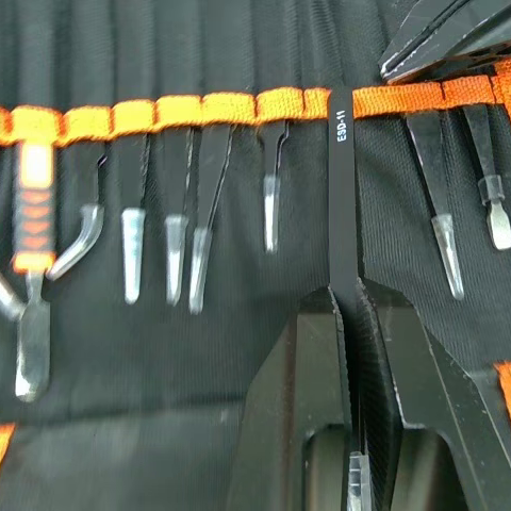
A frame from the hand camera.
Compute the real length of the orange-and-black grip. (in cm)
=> 4 centimeters
